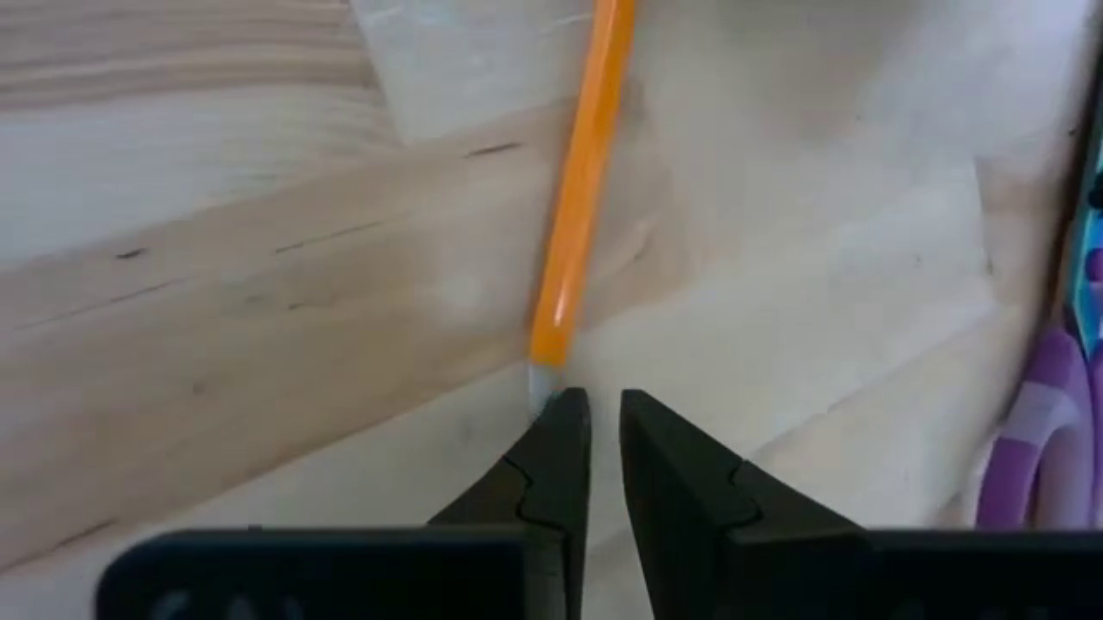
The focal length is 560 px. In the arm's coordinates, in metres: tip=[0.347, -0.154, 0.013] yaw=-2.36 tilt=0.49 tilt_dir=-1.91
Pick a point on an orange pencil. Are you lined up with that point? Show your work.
Orange pencil: at (564, 257)
Going straight down, the gripper lands at: (595, 405)
Offset right in the image ≈ -0.008 m
Offset up in the image ≈ 0.030 m
Image right, in the arm's axes = (cos(yaw), sin(yaw)) = (cos(-2.36), sin(-2.36)) = (-0.710, -0.704)
Image up, in the arm's axes = (-sin(yaw), cos(yaw)) = (0.704, -0.710)
Move = offset right * image right + offset up * image up = -0.008 * (-0.710, -0.704) + 0.030 * (0.704, -0.710) = (0.027, -0.016) m
Goal = tip + move = (0.347, -0.154) + (0.027, -0.016) = (0.374, -0.170) m
Distance to move = sqrt(0.027^2 + (-0.016)^2) = 0.031 m
Lined up (within 0.02 m)? 0.031 >= 0.02, so no
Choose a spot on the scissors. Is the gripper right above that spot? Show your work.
Scissors: at (1043, 474)
Going straight down, the gripper lands at: (595, 405)
Offset right in the image ≈ 0.144 m
Offset up in the image ≈ -0.036 m
Image right, in the arm's axes = (cos(yaw), sin(yaw)) = (cos(-2.36), sin(-2.36)) = (-0.710, -0.704)
Image up, in the arm's axes = (-sin(yaw), cos(yaw)) = (0.704, -0.710)
Move = offset right * image right + offset up * image up = 0.144 * (-0.710, -0.704) + (-0.036) * (0.704, -0.710) = (-0.128, -0.076) m
Goal = tip + move = (0.347, -0.154) + (-0.128, -0.076) = (0.219, -0.230) m
Distance to move = sqrt((-0.128)^2 + (-0.076)^2) = 0.149 m
Lined up (within 0.02 m)? 0.149 >= 0.02, so no
